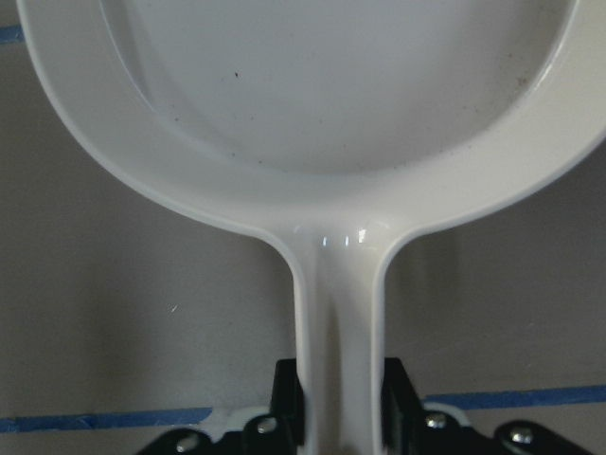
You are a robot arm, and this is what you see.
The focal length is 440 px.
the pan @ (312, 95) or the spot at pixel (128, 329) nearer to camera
The pan @ (312, 95)
